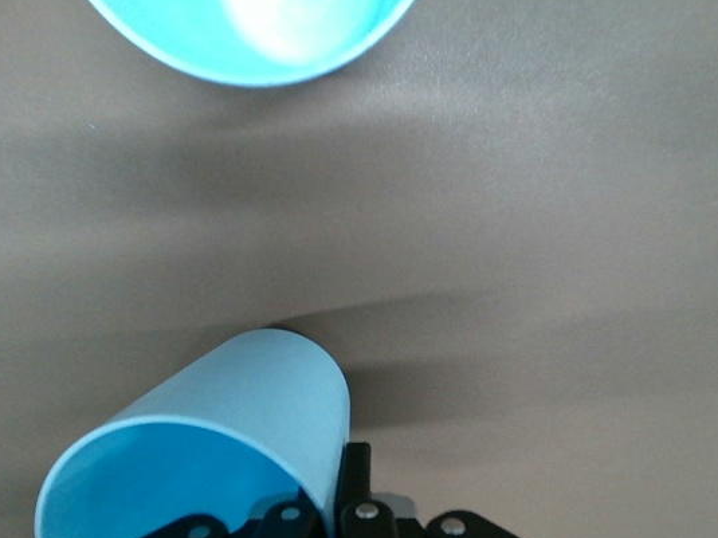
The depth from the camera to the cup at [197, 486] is 17.5 cm.
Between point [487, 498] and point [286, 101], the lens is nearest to point [286, 101].
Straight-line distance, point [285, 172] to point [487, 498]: 15.9 cm.
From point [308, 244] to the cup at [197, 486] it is 9.1 cm.
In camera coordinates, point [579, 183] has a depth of 18.5 cm.
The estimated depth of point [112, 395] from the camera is 20.9 cm.
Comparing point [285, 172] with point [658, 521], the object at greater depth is point [658, 521].
